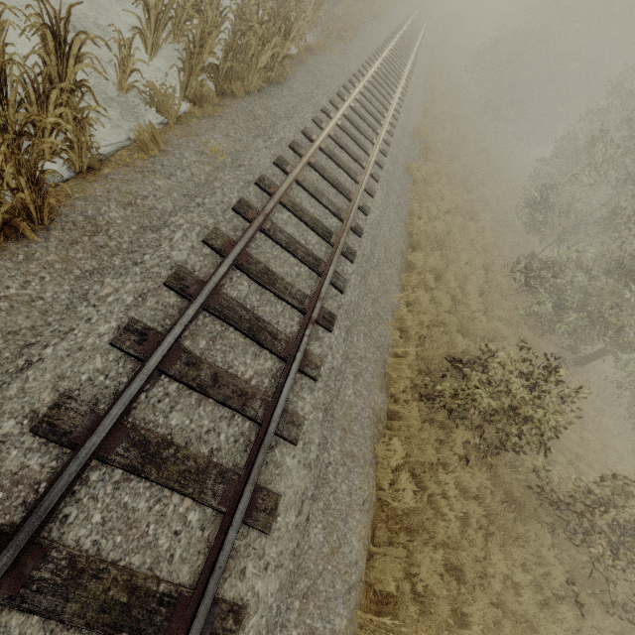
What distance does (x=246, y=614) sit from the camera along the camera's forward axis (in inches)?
121

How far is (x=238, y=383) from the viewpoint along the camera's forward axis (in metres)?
4.00

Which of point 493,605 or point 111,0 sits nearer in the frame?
point 493,605

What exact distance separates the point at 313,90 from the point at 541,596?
14047mm

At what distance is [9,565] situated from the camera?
222 centimetres

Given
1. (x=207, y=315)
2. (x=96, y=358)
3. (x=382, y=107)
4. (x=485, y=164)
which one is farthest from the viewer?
(x=485, y=164)

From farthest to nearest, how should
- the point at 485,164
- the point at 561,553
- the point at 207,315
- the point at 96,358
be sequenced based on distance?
1. the point at 485,164
2. the point at 561,553
3. the point at 207,315
4. the point at 96,358

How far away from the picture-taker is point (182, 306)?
4074 mm

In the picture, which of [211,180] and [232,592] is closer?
[232,592]

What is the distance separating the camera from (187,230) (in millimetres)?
4668

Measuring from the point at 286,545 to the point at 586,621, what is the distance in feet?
25.5

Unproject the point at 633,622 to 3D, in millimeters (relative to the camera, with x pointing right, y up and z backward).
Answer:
(6368, -6148, -6398)

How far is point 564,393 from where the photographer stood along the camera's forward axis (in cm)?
577

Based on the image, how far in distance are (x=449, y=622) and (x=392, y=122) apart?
14.7 metres

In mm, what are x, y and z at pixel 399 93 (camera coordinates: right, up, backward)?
(3760, 10279, -14586)

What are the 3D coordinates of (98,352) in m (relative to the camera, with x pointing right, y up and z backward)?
(-2.28, -0.37, -3.31)

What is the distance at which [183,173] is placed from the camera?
5285mm

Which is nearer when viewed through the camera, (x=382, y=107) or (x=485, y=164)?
(x=382, y=107)

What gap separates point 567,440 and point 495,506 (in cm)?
444

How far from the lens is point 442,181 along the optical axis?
578 inches

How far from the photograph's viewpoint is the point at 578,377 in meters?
12.7

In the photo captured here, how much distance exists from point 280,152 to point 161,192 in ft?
10.5
